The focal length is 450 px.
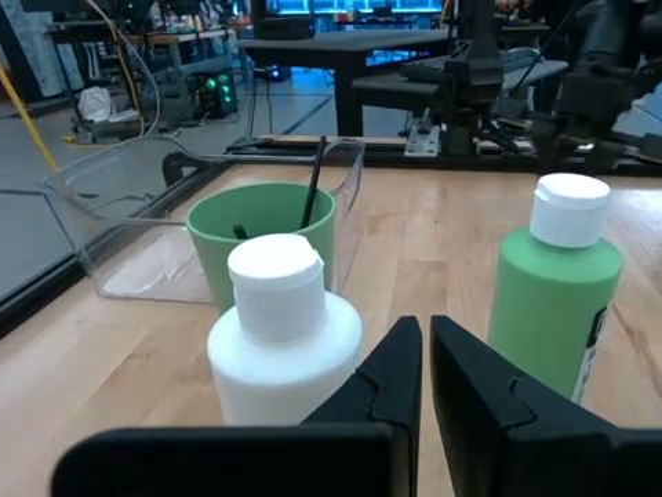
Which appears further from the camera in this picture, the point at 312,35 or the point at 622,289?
the point at 312,35

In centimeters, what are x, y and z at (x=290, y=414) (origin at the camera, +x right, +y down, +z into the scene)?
(-1.2, 5.0, 13.5)

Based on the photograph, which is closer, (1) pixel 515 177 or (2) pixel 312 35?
(1) pixel 515 177

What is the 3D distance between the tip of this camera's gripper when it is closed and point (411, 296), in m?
0.29

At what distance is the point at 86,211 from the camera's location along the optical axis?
371 mm

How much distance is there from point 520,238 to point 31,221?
9.780 ft

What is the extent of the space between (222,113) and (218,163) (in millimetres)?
3878

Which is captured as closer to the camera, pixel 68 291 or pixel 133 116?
pixel 68 291

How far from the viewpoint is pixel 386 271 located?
428 mm

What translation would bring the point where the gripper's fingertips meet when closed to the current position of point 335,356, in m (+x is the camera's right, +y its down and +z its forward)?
(-0.020, 0.013, 0.030)

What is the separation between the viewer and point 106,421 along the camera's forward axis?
0.967 ft

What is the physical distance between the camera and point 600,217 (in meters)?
0.16

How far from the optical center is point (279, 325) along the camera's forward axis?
0.13 m

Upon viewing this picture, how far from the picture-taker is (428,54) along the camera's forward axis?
4.051 feet

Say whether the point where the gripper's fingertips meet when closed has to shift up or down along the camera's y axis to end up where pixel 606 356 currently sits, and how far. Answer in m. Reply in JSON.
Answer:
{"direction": "down", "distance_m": 0.059}

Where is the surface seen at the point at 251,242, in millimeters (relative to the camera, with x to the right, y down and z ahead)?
(-24, -2, 140)

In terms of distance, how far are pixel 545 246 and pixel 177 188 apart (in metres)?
0.54

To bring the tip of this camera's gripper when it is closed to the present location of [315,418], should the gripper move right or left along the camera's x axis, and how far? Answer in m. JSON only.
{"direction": "left", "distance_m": 0.024}

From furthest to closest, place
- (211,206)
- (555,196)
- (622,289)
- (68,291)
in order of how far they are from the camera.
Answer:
(68,291), (622,289), (211,206), (555,196)

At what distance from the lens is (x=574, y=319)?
16.8 cm

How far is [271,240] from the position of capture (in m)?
0.14

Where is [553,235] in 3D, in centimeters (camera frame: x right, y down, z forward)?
(8.7, -0.5, 16.7)

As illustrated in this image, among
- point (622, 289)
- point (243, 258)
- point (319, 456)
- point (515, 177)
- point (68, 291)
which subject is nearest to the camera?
point (319, 456)

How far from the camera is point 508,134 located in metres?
0.68

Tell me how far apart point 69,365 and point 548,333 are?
32.9 centimetres

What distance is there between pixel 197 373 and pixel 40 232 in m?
2.60

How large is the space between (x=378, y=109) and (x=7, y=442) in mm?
1014
